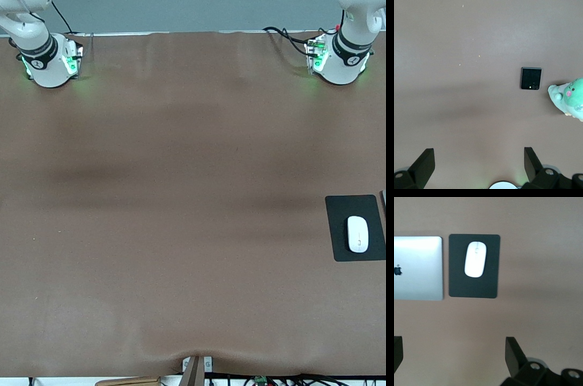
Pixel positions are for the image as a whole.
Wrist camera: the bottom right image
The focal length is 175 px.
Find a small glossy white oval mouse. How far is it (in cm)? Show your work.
Pixel: (476, 259)
Endpoints: (472, 276), (478, 241)
Size in pixels = √((478 - 472)² + (276 - 241)²) = 36 px
Actual size ≈ 11.2 cm
Distance from the camera = focal length × actual size / size in pixels = 175 × 11.2 / 36 = 54.4 cm
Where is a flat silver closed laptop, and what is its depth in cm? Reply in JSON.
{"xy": [398, 267], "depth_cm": 58.0}
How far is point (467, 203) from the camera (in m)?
0.535
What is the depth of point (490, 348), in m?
0.628
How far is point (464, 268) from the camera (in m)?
0.574
